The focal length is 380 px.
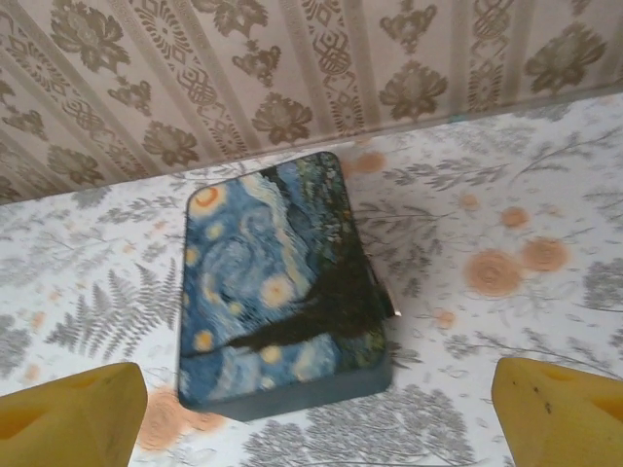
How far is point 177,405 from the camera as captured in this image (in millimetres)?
299

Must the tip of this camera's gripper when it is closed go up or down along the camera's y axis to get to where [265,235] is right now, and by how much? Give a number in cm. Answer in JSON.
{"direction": "up", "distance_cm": 3.4}

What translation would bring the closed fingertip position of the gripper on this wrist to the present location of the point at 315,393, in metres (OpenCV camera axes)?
(0.000, 0.064, 0.141)

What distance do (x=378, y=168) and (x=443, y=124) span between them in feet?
0.290

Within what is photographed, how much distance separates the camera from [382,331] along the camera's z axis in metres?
0.214

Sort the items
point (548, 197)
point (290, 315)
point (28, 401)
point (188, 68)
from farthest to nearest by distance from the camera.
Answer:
point (188, 68) → point (548, 197) → point (290, 315) → point (28, 401)

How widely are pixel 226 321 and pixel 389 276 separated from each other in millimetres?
139

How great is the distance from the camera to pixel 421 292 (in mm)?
298

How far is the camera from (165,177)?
45.6 cm

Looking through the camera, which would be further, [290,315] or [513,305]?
[513,305]

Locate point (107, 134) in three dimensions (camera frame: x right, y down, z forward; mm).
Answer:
(-241, -115, 439)

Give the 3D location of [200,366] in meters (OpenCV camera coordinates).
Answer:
(-0.069, 0.081, 0.229)

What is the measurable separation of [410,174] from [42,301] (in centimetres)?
40.3

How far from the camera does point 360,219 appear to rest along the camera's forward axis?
35.0cm

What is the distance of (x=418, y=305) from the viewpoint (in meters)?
0.293

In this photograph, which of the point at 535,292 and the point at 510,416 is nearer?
the point at 510,416

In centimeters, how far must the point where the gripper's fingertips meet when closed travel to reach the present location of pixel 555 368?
5.3

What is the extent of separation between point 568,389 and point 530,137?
339 mm

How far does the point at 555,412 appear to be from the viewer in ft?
0.235

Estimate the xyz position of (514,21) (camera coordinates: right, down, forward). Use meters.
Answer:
(0.175, -0.185, 0.328)

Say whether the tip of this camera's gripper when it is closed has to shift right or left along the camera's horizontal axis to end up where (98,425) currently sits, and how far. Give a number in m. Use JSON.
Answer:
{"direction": "left", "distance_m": 0.045}

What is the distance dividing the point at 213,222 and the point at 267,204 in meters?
0.044

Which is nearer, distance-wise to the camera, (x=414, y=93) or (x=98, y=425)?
(x=98, y=425)

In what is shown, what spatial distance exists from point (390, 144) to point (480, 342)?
8.35 inches

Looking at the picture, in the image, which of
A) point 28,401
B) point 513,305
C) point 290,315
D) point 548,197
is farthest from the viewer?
point 548,197

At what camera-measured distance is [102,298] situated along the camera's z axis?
379 millimetres

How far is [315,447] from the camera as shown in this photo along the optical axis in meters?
0.258
